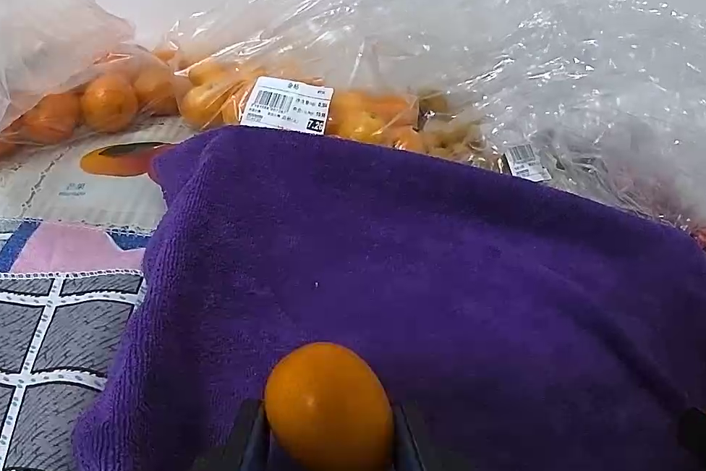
Query: Compare the depth of the purple towel and the small oval orange fruit near <326, 404>. Which is farther? Reply in plain English.
Result: Comparing the small oval orange fruit near <326, 404> and the purple towel, the more distant object is the purple towel.
Query: Estimate the small oval orange fruit near <326, 404>'s real width, not how big it looks in the image. No need to be exact. Reply in plain English.
Result: The small oval orange fruit near <326, 404> has a width of 4 cm.
